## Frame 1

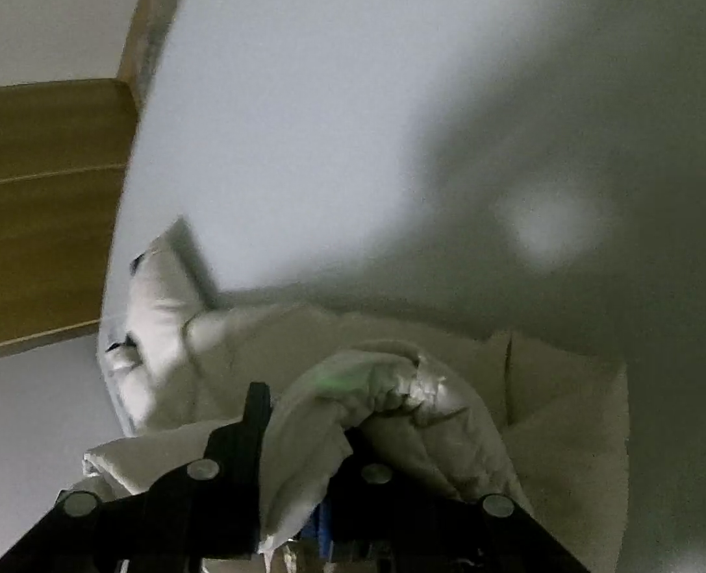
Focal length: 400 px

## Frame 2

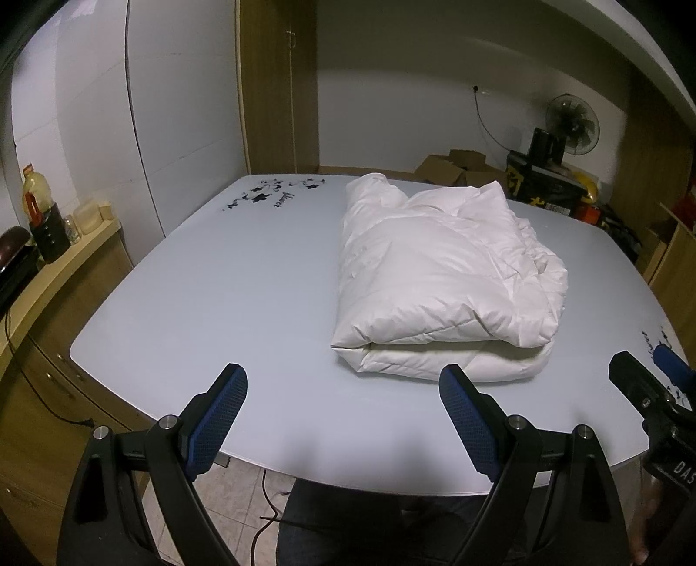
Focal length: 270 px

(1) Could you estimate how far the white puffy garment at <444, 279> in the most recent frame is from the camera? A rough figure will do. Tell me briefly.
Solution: 0.19m, roughly.
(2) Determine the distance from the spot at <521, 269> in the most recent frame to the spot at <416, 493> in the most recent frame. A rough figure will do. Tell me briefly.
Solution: Around 0.22m.
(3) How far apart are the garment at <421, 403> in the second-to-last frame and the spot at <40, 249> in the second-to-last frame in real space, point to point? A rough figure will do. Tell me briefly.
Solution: Roughly 1.13m in a straight line.
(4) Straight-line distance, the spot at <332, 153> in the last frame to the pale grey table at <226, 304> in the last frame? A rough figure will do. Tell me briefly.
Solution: Just about 1.89m.
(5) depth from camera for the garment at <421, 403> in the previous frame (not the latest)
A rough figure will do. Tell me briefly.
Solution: I'd say 0.09m.
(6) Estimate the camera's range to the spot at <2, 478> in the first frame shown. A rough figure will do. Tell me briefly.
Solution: Around 0.52m.
